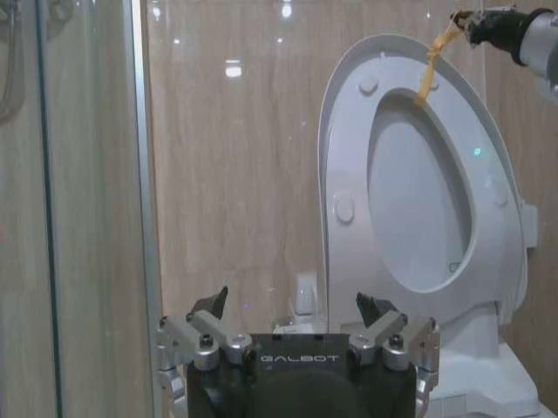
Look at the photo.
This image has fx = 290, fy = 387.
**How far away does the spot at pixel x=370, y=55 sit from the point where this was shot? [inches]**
24.9 in.

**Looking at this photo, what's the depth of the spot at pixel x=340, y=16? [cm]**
86.7 cm.

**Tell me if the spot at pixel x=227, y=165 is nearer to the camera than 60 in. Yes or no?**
Yes.

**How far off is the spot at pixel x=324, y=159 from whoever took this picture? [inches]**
21.8 in.

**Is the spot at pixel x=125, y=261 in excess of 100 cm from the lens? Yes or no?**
No.

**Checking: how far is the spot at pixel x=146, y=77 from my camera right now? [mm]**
794 mm.

